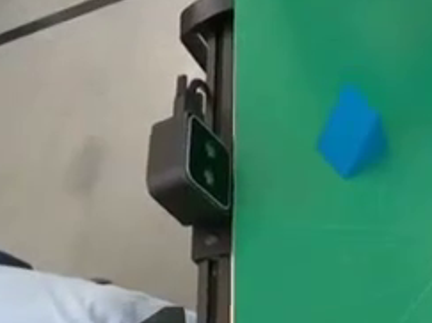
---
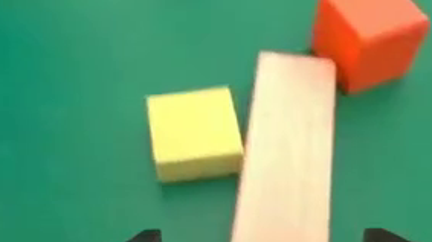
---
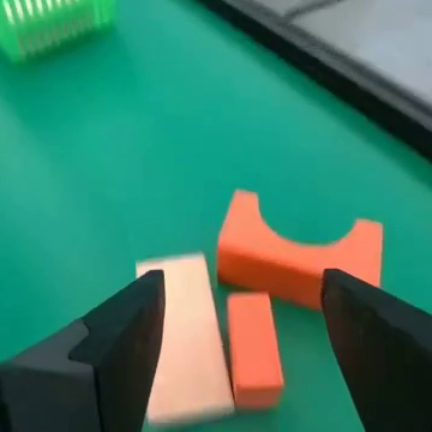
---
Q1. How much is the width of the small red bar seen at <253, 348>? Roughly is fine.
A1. 16 mm.

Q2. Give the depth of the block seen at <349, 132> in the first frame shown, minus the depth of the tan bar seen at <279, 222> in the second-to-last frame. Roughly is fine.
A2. 149 mm.

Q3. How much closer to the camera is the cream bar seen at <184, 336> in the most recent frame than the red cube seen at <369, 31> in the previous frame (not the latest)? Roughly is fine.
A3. 28 mm.

